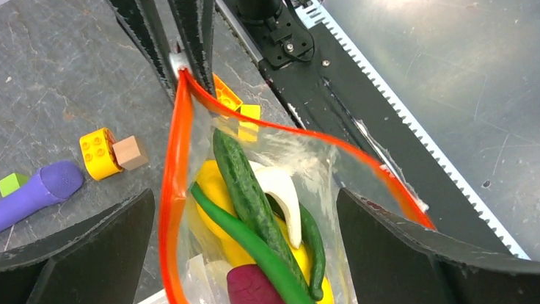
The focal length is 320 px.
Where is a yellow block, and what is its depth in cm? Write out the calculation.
Location: (98, 141)
Edge pixels: (93, 131), (106, 176)
Span in the image = √((106 - 93)² + (176 - 131)²) = 47 px
Real span ≈ 6.0 cm
Depth = focal length × real span / span in the image = 320 × 6.0 / 47 = 40.9 cm
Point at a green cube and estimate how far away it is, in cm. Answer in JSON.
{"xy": [14, 181], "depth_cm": 40.1}
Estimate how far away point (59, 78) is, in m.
0.472
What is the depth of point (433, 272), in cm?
7.2
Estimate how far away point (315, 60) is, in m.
0.439
